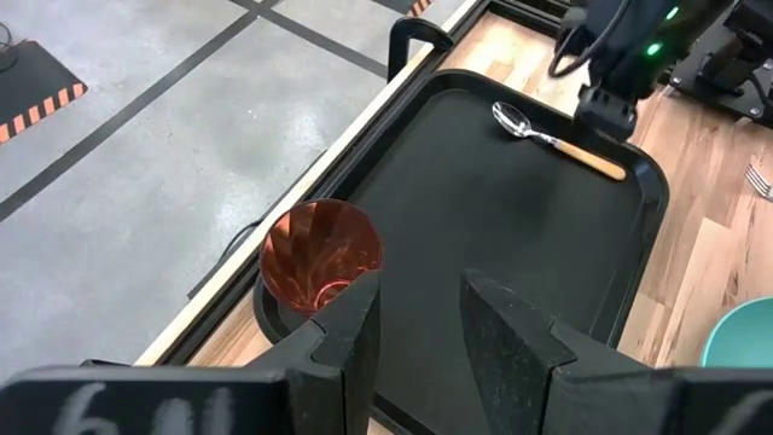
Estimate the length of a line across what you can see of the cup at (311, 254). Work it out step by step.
Real size ≈ 9.0 cm
Opposite edges: (265, 287), (367, 215)
Size in the image = √((367 − 265)² + (287 − 215)²) = 125 px
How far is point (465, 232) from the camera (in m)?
0.471
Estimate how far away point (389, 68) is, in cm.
67.5
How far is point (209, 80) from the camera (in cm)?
178.5
